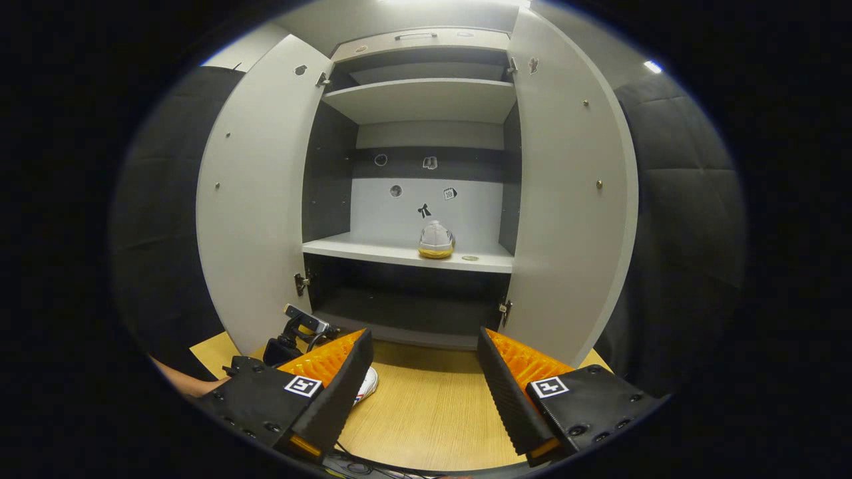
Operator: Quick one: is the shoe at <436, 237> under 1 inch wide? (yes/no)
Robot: no
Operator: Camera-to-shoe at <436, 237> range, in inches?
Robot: Roughly 15.7 inches.
